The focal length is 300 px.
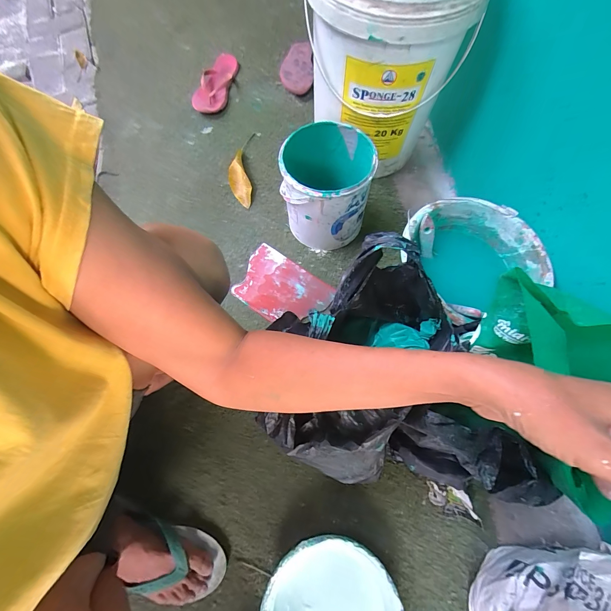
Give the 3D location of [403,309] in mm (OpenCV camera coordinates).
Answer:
(166, 8, 512)

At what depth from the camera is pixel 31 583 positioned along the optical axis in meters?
0.181

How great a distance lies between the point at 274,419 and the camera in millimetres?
368

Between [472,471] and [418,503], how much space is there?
23.9cm

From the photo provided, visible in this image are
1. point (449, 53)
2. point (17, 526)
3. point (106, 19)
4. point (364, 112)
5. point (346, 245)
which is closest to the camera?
point (17, 526)

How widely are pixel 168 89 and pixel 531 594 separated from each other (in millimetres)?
1373

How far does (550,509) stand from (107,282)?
742 mm

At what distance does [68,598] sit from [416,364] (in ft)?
1.159

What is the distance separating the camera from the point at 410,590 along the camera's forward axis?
489 millimetres

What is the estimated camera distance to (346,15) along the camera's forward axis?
47.4 centimetres

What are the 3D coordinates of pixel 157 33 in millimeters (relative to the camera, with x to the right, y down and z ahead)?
(-510, -935, 1043)

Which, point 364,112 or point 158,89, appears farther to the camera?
point 158,89

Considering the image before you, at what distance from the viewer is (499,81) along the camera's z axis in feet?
2.227

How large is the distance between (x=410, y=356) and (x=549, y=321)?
19.3cm

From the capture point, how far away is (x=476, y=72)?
25.98 inches

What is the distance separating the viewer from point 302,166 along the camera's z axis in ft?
2.374

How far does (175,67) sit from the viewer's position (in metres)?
0.964

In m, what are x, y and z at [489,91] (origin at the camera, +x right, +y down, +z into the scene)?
(0.430, -0.500, 0.708)

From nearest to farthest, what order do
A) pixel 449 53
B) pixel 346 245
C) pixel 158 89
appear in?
pixel 449 53
pixel 346 245
pixel 158 89

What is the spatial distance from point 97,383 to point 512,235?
2.166 feet

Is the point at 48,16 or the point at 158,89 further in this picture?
the point at 48,16

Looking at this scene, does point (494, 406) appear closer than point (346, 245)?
Yes

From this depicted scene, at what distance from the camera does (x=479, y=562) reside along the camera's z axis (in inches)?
19.55
